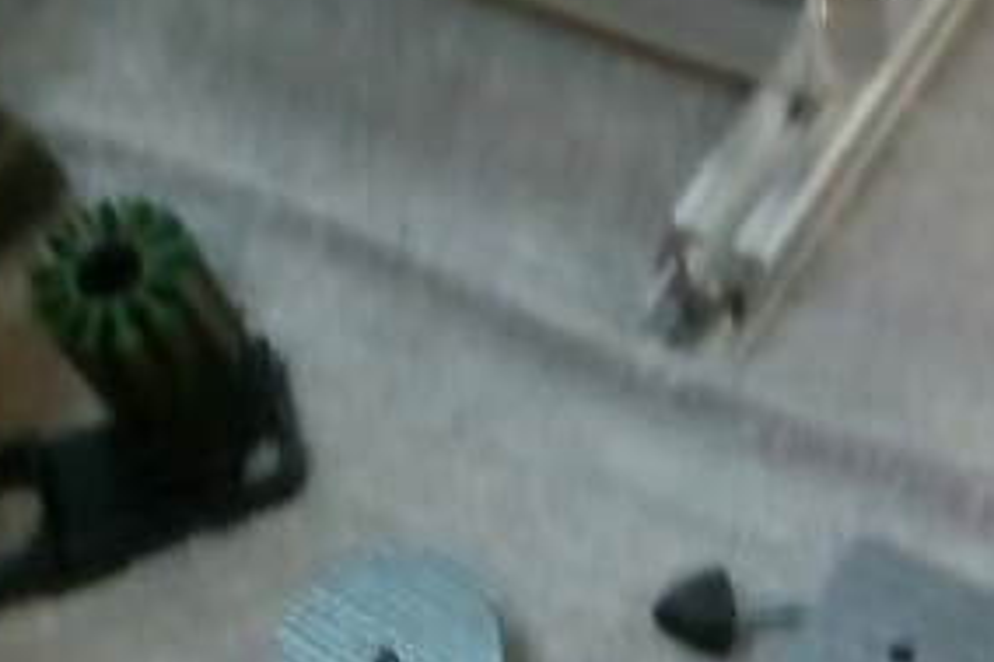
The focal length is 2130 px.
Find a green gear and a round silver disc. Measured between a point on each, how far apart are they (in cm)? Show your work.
Green gear: at (131, 306), depth ≈ 47.4 cm
Round silver disc: at (390, 649), depth ≈ 44.1 cm
Difference across the image ≈ 9.4 cm
Depth difference = 47.4 − 44.1 = 3.3 cm
Straight-line distance = √(difference across the image² + depth difference²) = √(9.4² + 3.3²) = 10.0 cm
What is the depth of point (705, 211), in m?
0.46
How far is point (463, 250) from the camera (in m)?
0.50
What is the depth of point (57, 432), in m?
0.50
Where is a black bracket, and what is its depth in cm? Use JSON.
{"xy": [124, 492], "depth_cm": 48.7}
